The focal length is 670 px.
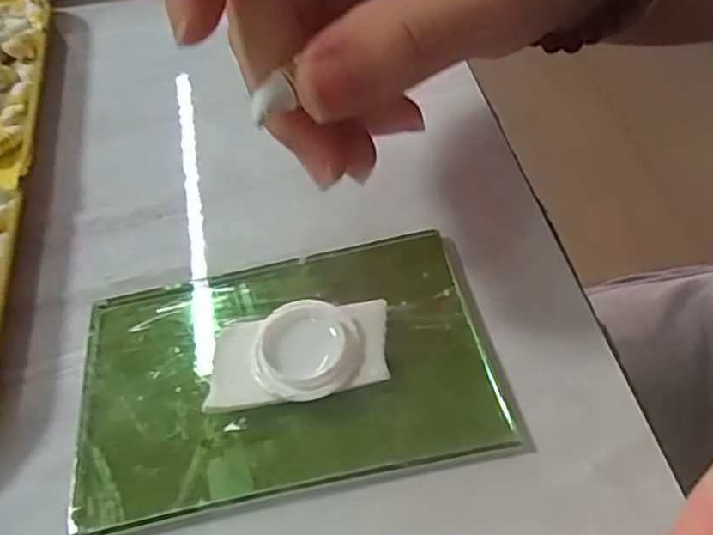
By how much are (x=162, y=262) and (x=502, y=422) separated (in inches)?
4.34

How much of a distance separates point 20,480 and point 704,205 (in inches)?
49.22

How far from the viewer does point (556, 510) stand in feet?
0.51

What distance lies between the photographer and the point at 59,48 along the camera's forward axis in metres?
0.27

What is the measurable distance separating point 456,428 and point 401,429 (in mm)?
14

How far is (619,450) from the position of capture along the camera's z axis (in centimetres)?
16.3

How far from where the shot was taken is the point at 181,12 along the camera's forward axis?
0.432 feet

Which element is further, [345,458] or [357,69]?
[345,458]

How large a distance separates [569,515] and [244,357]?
8.8 cm

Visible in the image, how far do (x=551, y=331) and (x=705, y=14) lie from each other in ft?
0.68

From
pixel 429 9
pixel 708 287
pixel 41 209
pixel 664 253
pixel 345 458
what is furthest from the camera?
pixel 664 253

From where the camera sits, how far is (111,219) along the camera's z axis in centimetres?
21.7

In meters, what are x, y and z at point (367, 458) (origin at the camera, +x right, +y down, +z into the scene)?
(0.003, 0.046, 0.161)

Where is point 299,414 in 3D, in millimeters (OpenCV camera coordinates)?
(-14, 37, 169)

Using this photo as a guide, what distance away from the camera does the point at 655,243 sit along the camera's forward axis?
1.21 meters

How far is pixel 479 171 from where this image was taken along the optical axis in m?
0.21

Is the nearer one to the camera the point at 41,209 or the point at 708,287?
the point at 41,209

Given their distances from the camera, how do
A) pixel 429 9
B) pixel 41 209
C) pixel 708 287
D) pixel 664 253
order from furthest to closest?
pixel 664 253
pixel 708 287
pixel 41 209
pixel 429 9

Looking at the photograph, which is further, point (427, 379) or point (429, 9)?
point (427, 379)

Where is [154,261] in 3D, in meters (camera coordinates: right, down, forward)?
(-0.061, -0.002, 0.206)

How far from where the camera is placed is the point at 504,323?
185mm

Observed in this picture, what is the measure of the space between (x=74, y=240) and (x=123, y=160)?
0.120ft

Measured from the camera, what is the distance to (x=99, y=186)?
0.23 m
